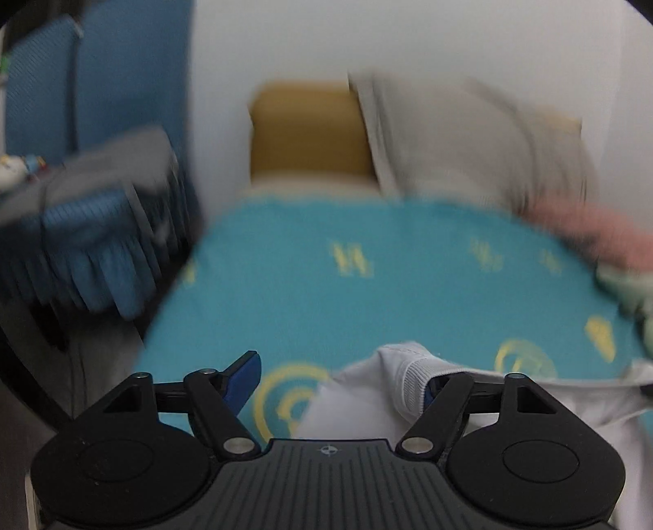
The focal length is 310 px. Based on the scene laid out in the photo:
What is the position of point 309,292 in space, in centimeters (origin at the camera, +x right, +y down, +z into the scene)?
(-1.8, 0.6, 25.4)

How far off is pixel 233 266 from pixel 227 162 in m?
0.560

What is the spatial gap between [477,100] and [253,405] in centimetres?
60.0

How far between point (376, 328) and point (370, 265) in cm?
8.1

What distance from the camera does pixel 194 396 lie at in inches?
3.14

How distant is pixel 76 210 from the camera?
339 millimetres

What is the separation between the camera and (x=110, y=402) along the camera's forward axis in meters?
0.067

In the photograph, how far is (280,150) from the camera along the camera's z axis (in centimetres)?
54.6

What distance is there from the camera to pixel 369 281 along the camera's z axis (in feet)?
0.895

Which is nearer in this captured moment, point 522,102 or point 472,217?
point 472,217

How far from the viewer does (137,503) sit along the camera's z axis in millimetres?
35

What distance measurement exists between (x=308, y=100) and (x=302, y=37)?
0.705 ft

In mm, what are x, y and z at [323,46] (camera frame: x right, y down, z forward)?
(-18, -542, 535)

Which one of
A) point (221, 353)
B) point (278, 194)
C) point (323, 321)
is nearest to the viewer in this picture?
point (221, 353)

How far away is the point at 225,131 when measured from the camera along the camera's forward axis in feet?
2.169

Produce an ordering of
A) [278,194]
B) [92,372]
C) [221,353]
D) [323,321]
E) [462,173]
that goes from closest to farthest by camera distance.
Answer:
[221,353] → [323,321] → [278,194] → [462,173] → [92,372]

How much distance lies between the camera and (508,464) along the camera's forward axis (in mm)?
47

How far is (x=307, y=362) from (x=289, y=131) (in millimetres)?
482

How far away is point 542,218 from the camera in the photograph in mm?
484

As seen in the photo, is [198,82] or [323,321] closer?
[323,321]

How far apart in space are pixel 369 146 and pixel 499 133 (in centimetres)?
25.4

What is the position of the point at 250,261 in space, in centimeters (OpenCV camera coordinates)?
(-7.5, -2.1, 27.7)

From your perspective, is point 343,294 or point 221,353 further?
point 343,294
